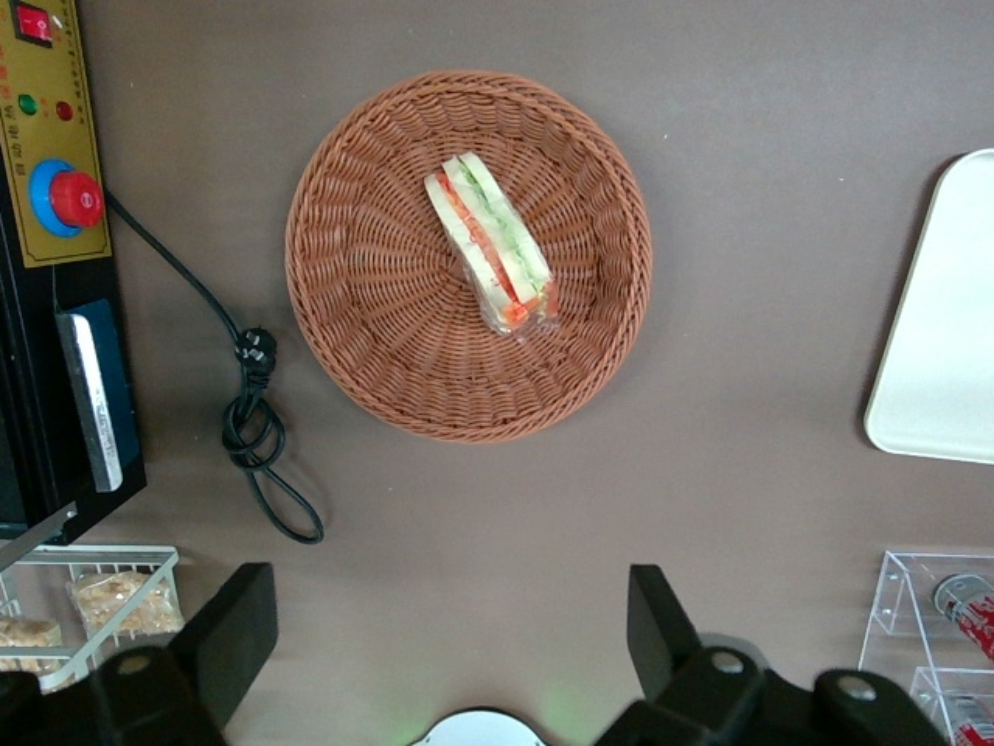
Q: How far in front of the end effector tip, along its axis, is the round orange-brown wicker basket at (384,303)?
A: 0.385m
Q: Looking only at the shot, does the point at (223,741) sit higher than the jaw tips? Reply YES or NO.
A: NO
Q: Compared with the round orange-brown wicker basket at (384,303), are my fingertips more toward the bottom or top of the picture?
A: bottom
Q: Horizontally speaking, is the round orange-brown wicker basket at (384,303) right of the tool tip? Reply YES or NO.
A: NO
